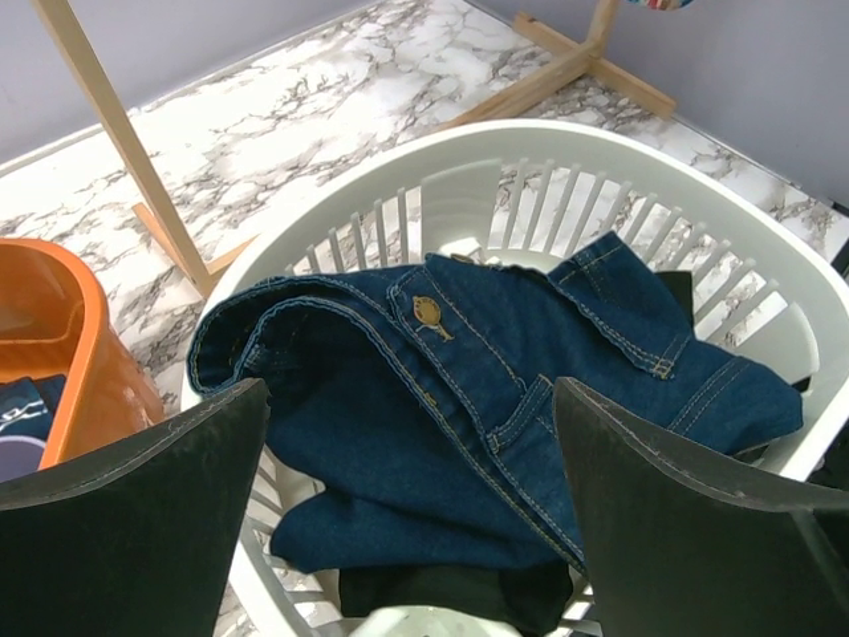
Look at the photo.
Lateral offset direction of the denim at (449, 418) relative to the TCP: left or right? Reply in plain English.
The denim at (449, 418)? right.
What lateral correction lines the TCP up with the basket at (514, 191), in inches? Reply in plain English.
Roughly 3.2 inches to the right.
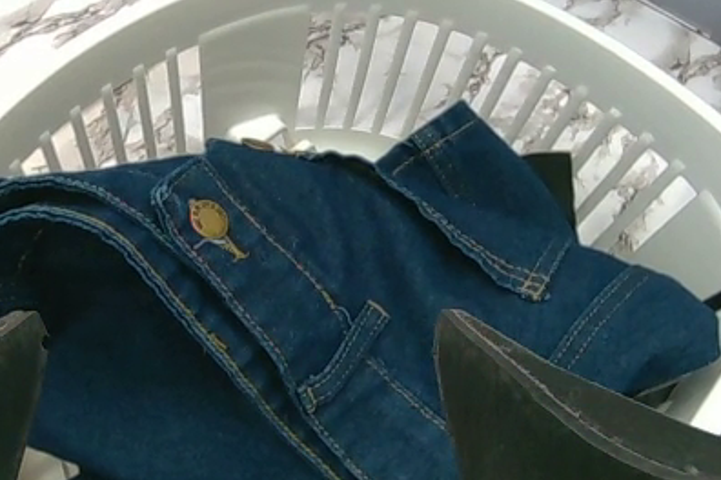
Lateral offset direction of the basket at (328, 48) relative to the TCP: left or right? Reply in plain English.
The basket at (328, 48)? right.
